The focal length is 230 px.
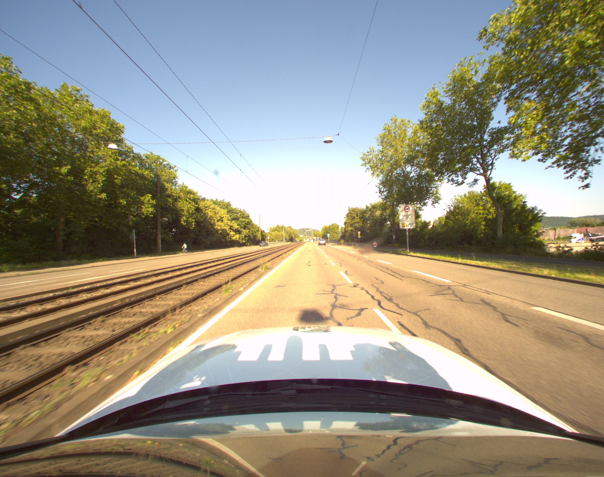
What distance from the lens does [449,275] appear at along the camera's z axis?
9204mm

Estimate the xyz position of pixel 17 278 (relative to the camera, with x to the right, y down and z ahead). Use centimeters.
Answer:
(-1743, 240, 1474)

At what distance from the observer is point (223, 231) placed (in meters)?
57.5

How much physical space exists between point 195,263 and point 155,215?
26401 millimetres

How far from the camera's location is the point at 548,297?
18.1 feet

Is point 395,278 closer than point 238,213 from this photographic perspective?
Yes

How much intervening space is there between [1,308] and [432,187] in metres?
35.9

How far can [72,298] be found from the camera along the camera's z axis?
756 centimetres

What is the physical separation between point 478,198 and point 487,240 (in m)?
28.1

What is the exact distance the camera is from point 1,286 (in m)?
10.7

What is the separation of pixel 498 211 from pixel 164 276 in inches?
959

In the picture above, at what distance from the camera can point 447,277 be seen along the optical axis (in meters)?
8.59

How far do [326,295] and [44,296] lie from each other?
29.1 ft

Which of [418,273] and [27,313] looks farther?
[418,273]

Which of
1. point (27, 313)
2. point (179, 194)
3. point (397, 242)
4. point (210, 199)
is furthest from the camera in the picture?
point (210, 199)

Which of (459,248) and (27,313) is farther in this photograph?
(459,248)

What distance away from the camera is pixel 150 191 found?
34337mm

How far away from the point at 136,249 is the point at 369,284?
37.0m

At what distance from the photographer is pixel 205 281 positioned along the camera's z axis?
9.64 metres

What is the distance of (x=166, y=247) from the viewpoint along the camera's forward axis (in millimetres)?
38937

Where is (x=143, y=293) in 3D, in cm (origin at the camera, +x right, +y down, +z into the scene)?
(-487, 166, 728)

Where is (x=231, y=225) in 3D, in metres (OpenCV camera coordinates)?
(-19.21, -3.56, 63.86)

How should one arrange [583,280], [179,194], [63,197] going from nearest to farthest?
1. [583,280]
2. [63,197]
3. [179,194]
